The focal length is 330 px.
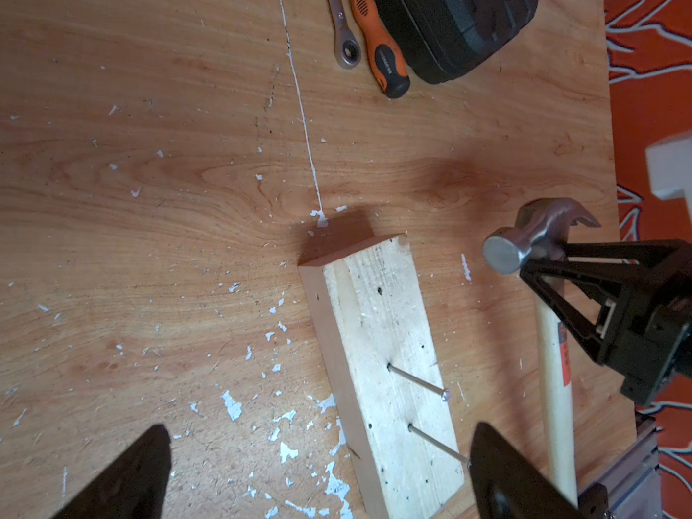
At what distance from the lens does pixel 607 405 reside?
51.3 centimetres

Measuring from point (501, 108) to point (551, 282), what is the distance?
8.40 inches

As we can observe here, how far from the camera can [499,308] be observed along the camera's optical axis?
381mm

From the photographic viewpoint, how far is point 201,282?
0.683 feet

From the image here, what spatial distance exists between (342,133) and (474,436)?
0.232m

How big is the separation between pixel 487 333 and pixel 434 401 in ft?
0.446

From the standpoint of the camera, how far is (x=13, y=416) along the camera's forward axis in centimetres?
15.6

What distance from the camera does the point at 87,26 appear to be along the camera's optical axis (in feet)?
0.579

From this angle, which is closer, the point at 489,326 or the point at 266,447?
the point at 266,447

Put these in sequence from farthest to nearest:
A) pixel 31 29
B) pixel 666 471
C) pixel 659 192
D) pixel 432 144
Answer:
pixel 666 471 → pixel 432 144 → pixel 659 192 → pixel 31 29

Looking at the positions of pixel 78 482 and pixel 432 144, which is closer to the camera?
pixel 78 482

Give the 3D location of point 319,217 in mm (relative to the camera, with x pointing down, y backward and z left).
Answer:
(-31, -258, 22)

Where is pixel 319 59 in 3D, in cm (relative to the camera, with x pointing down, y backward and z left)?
(-15.1, -26.2, 2.2)

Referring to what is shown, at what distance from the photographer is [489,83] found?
15.12 inches

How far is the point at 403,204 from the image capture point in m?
0.308

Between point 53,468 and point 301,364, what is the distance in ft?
0.495

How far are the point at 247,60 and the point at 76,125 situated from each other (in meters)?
0.116

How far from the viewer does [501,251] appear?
0.894 ft

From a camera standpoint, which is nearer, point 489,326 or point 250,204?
point 250,204

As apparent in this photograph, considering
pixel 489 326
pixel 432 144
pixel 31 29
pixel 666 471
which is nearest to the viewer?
pixel 31 29

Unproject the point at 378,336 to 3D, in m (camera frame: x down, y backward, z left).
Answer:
(0.051, -0.237, -0.022)

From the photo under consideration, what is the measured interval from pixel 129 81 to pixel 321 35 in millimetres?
151

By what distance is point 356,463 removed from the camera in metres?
0.260
